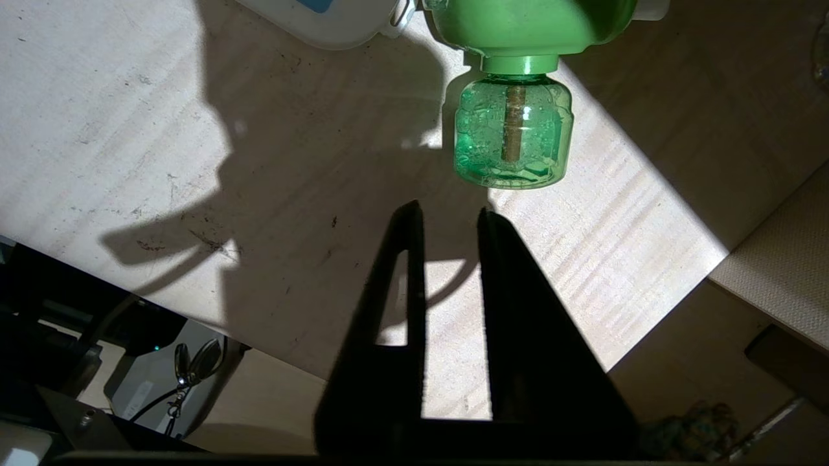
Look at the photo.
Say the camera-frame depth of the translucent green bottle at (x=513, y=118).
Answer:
14.5 centimetres
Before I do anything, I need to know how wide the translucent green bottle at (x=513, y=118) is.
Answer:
4.1 centimetres
